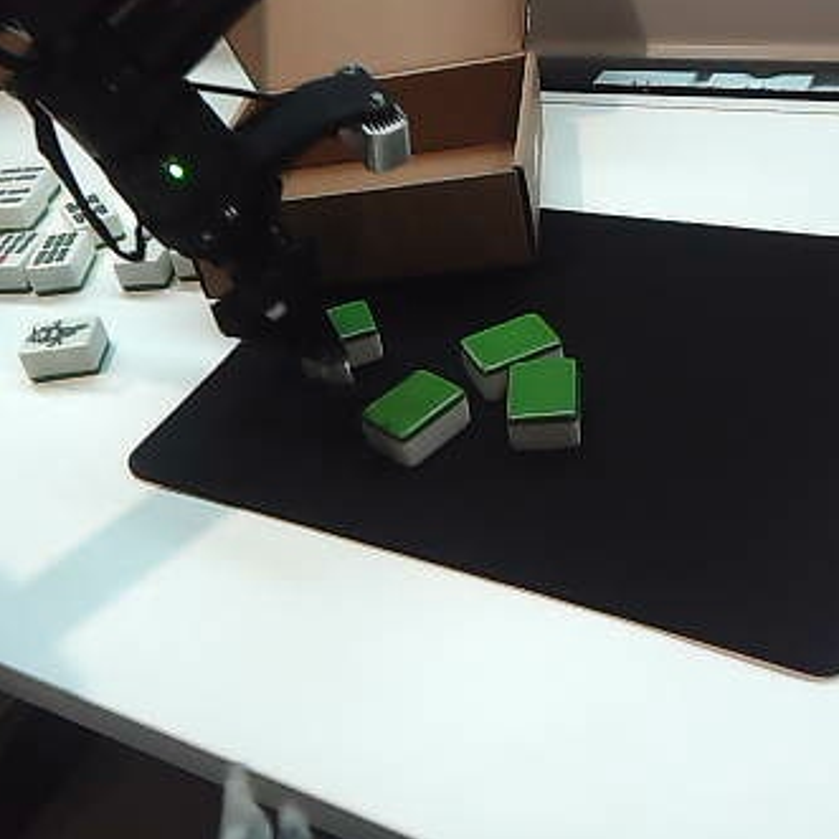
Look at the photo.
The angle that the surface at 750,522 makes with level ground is 0°.
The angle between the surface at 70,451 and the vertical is 90°.
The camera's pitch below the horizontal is 39°.
